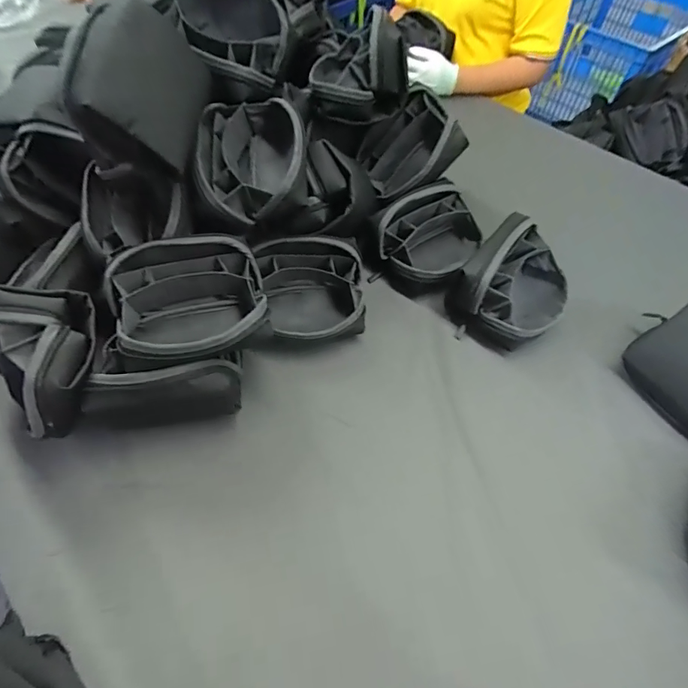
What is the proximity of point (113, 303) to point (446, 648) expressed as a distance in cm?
52.3

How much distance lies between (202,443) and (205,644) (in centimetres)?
21.7

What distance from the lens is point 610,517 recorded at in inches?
19.67

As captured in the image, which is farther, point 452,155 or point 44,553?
point 452,155

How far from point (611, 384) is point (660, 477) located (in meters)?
0.129

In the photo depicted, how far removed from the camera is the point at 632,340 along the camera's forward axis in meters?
0.596

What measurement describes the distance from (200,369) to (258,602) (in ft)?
0.886

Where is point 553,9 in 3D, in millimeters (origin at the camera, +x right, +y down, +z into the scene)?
(472, -755, 949)

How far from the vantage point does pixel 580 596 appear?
17.68 inches

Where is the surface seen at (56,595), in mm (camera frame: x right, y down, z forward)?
(-303, 266, 444)

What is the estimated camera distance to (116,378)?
45.9 centimetres

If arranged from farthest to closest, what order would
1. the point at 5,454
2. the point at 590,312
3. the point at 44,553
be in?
the point at 590,312, the point at 5,454, the point at 44,553

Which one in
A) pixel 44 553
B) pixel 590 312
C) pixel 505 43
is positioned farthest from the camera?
pixel 505 43

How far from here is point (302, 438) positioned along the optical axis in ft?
1.827

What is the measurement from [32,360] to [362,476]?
0.393m

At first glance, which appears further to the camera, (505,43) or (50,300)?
(505,43)

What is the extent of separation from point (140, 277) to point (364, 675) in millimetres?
501

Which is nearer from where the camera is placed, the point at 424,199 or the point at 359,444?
the point at 359,444

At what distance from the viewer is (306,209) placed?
598 millimetres

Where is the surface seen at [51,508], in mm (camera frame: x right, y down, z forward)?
(-347, 196, 499)

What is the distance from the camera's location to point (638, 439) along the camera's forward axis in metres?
0.547

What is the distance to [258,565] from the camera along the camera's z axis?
1.606 feet

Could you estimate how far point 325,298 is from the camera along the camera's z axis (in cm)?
64.2
